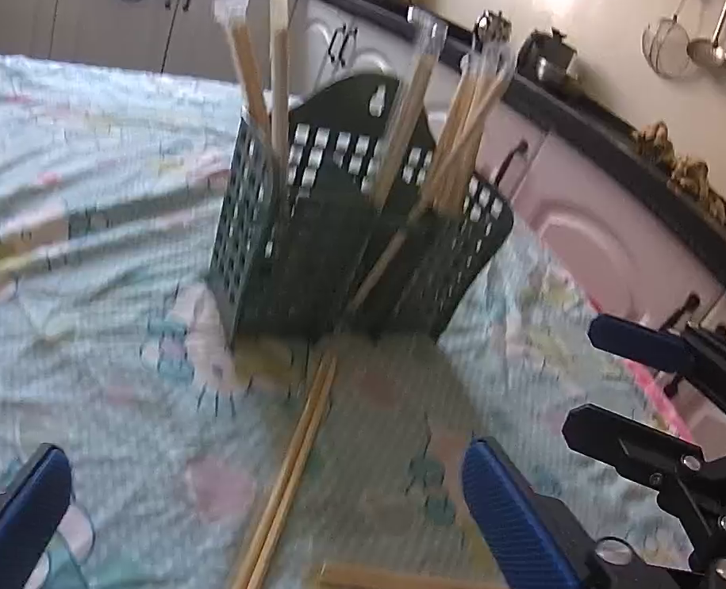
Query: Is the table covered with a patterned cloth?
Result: Yes, it is.
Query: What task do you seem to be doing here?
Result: Sorting chopsticks into a holder
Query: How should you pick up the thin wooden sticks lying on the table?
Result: Close your jaws gently around both sticks together and lift them slowly so neither one rolls or slips away.
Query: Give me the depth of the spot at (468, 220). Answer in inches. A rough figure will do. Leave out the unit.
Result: 12
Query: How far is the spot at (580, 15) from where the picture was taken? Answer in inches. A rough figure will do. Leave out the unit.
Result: 47
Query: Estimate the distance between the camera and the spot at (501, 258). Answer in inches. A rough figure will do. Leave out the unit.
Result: 21
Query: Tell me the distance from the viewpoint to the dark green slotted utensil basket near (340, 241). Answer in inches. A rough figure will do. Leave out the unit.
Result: 11
